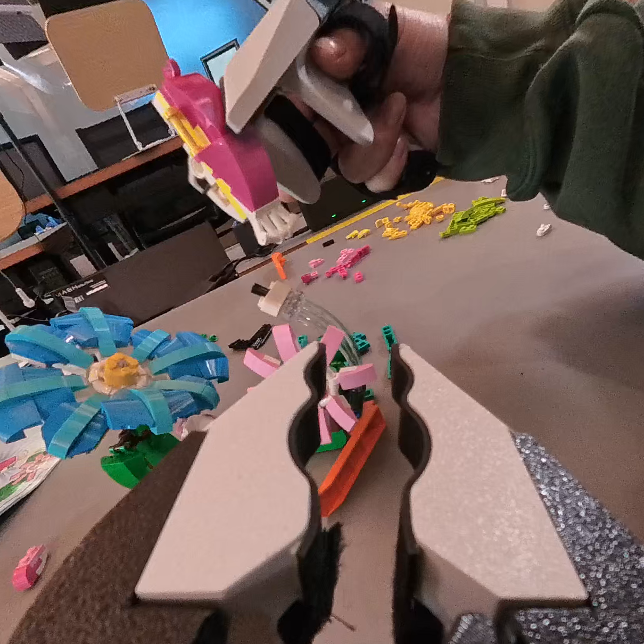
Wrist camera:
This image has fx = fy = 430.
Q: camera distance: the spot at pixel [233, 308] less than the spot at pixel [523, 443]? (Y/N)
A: N.
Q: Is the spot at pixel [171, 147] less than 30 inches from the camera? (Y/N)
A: N.
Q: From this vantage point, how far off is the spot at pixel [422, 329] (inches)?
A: 12.3 inches.
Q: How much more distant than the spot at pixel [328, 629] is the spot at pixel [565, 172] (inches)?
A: 3.3 inches.
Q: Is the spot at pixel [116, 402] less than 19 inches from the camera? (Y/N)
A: Y.
